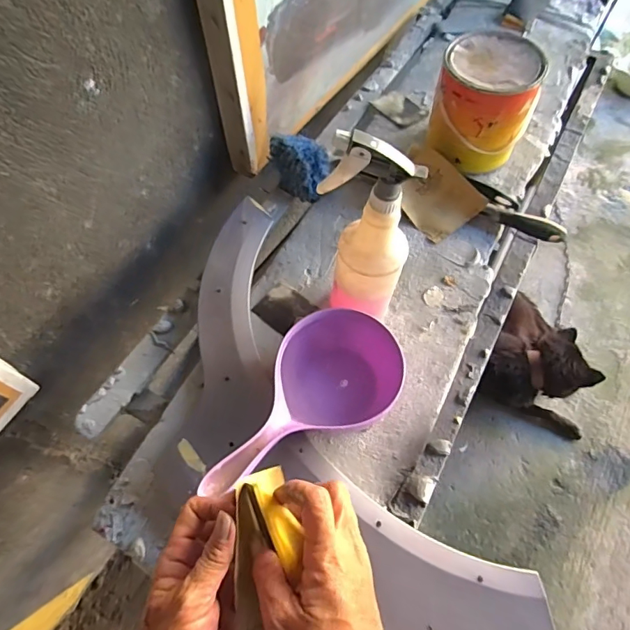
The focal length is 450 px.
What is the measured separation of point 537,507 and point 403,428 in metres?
1.072

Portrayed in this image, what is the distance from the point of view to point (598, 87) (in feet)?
3.277

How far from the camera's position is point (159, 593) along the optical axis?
31.9 cm

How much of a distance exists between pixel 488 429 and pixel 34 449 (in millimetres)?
1291

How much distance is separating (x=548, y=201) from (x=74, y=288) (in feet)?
2.703

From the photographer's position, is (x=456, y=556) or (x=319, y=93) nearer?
(x=456, y=556)

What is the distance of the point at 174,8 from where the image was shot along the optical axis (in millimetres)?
583

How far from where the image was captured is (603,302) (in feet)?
5.910

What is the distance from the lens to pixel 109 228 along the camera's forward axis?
2.217 ft

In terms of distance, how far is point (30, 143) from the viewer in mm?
513

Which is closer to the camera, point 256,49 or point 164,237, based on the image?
point 256,49

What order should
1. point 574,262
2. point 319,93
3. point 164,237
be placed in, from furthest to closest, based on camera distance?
1. point 574,262
2. point 319,93
3. point 164,237

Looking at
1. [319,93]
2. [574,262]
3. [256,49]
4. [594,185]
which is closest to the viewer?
[256,49]

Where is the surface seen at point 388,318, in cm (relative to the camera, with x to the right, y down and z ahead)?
(11.0, 0.5, 67.7)

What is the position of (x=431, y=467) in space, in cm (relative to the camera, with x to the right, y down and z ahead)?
(15.7, 20.5, 60.7)

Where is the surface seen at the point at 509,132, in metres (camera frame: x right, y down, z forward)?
(0.323, -0.303, 0.749)

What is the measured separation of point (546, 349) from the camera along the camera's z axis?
53.72 inches

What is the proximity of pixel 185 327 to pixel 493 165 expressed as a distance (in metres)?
0.604

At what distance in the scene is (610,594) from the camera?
1288 mm

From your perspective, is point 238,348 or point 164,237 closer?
point 238,348

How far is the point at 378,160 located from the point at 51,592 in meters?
1.271

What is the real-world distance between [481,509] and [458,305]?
972 mm

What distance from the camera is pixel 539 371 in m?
1.386
